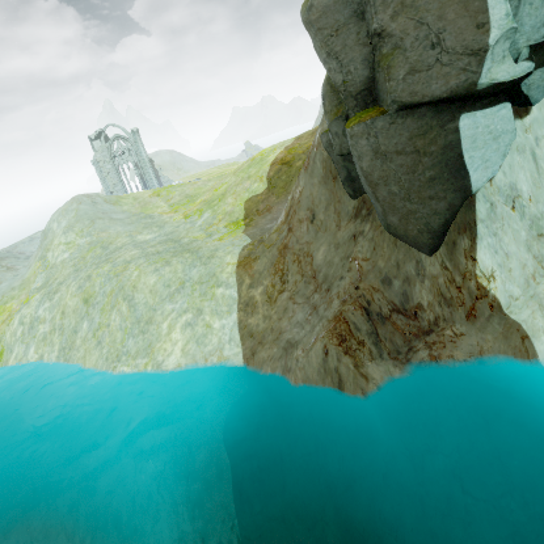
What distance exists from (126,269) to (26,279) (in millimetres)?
12596

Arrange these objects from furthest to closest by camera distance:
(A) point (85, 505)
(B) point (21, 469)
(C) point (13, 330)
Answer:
(C) point (13, 330) > (B) point (21, 469) > (A) point (85, 505)

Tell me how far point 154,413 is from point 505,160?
17.0 metres

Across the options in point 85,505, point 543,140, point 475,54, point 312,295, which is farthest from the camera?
point 85,505

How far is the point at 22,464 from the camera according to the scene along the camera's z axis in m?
21.6

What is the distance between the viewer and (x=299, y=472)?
1589 cm

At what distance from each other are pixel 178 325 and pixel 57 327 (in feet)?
32.5

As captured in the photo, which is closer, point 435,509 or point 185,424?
point 435,509

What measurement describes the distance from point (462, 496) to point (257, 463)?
705cm

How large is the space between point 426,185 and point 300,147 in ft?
58.2

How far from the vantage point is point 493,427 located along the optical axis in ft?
42.3

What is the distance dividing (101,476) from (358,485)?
35.8 feet

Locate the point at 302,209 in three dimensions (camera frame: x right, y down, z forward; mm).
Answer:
(1415, -3064, 19463)

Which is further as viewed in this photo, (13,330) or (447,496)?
(13,330)

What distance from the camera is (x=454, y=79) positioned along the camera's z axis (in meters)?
11.8

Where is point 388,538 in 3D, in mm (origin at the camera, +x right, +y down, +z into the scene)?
(3462, 7724, 13702)

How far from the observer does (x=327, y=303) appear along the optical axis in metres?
16.3

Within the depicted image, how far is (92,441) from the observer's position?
20102 millimetres

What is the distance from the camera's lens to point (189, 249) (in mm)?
25102

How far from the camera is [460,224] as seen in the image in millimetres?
14331

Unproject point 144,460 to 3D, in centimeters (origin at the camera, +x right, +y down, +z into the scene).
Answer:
(-508, 735, 1803)

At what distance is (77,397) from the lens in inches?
881

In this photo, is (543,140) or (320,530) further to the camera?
(320,530)
